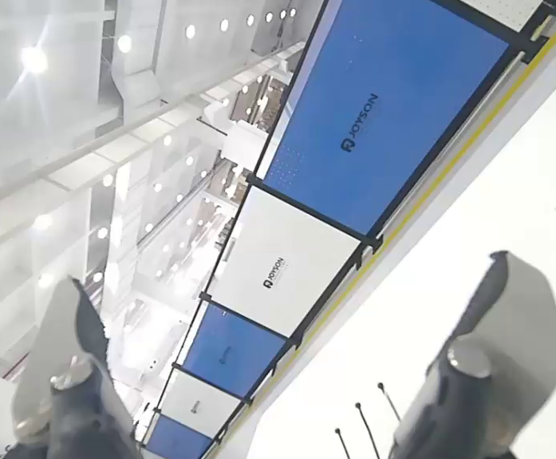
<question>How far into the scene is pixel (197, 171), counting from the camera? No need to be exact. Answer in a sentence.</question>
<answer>The depth is 560 cm.</answer>
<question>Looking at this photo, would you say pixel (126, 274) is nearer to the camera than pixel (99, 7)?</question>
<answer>No.</answer>
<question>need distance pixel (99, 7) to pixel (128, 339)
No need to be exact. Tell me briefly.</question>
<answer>About 454 cm, straight-line.</answer>
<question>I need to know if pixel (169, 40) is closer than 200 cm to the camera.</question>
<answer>No.</answer>
